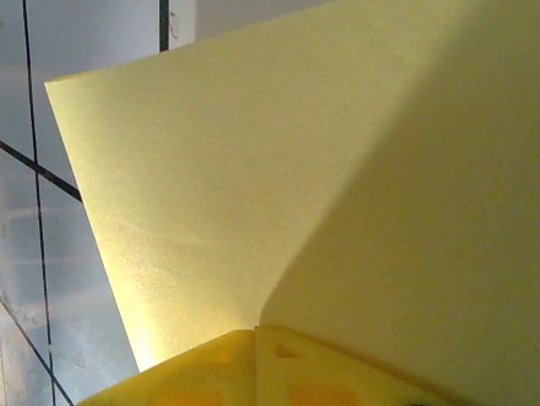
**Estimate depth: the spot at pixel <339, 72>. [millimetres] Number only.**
71

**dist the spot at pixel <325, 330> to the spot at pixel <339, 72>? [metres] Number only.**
0.044

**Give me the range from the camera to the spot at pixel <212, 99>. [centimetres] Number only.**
9.0

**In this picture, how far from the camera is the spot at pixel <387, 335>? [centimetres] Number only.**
7.7

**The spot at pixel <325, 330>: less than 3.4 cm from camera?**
no

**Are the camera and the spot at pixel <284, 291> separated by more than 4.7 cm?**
yes

